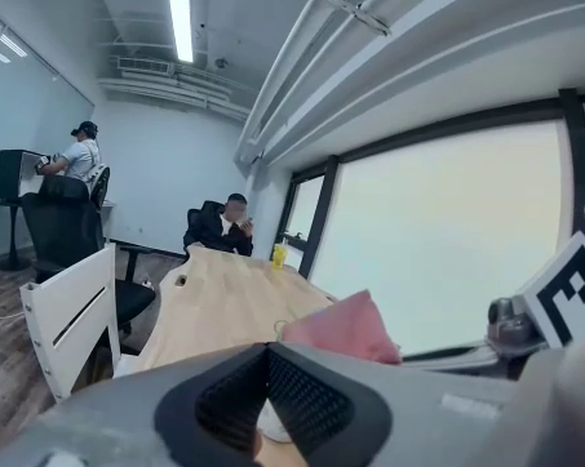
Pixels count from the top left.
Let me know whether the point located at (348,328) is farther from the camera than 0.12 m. Yes
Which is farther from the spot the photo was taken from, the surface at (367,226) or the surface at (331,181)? The surface at (331,181)
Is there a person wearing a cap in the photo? Yes, there is.
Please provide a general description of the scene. The photo shows an indoor room with white walls, exposed pipes along the ceiling and large bright window panels, viewed through a wide-angle lens. A long light wooden table extends from a dark gripper in the foreground, with a pinkish-red object and a yellow item on it. One person is seated at the far end of the table, and another is at the left near a black office chair.
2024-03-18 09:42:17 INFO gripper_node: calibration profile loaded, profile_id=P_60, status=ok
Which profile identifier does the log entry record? P_60
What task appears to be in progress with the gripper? Apparently handling objects on a table, although the exact task is unclear.
